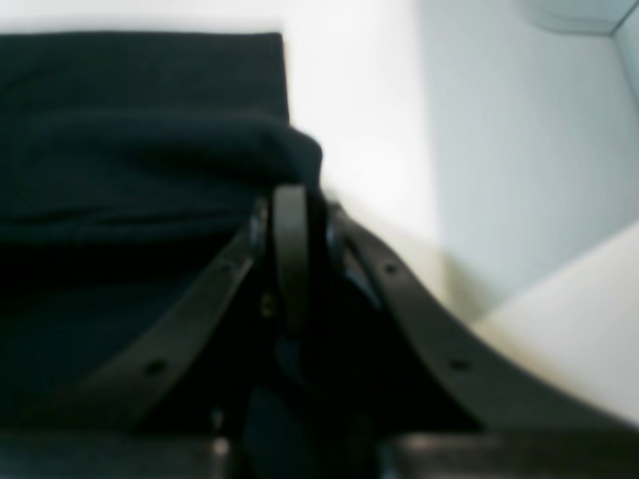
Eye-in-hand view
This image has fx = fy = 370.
Question: Need to know the nearer one: pixel [304, 118] or pixel [113, 313].
Answer: Pixel [113, 313]

Question: How far is it from pixel [344, 82] over to pixel [304, 118]?
Answer: Approx. 3.4 centimetres

Question: Is pixel [486, 126] further back in the scene than pixel [18, 124]?
Answer: Yep

Question: Quick one: depth of pixel [344, 82]?
Answer: Approx. 20.6 centimetres

